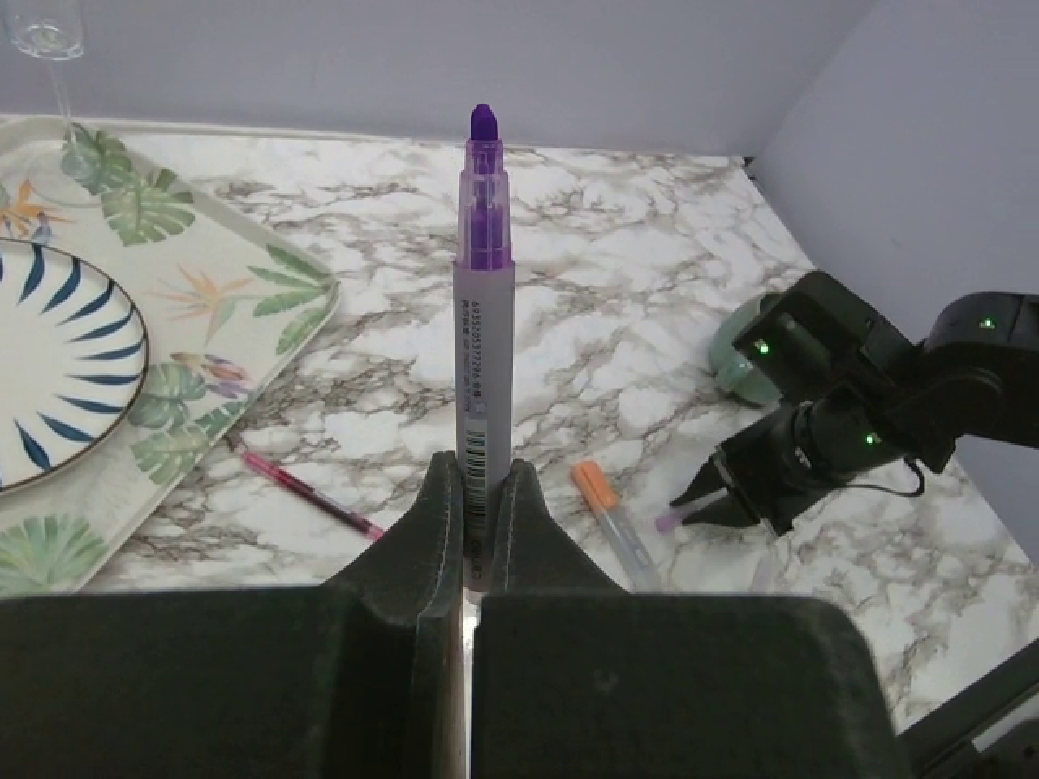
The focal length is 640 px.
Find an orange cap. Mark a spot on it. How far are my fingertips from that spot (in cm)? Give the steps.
Where the fingertips would meet: pixel (496, 477), depth ≈ 14.9 cm
Orange cap: pixel (590, 477), depth ≈ 52.3 cm
Ahead = object depth - fingertip depth = 52.3 - 14.9 = 37.4 cm
Right of the fingertips ≈ 6.1 cm
Down from the fingertips ≈ 4.8 cm
Straight-line distance = sqrt(ahead^2 + right^2 + down^2) = sqrt(37.4^2 + 6.1^2 + 4.8^2) = 38.2 cm
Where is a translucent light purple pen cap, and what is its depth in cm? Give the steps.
Position in the image: (484, 250)
Edges: (485, 104), (485, 270)
Size in the image = 270 - 104 = 166 px
Physical size ≈ 2.6 cm
Distance = focal length * physical size / size in the image = 640 * 2.6 / 166 = 10.0 cm
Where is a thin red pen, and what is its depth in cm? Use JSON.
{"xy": [254, 461], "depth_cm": 44.5}
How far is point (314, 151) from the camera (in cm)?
64.3
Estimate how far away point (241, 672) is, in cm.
3.2
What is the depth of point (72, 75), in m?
0.541
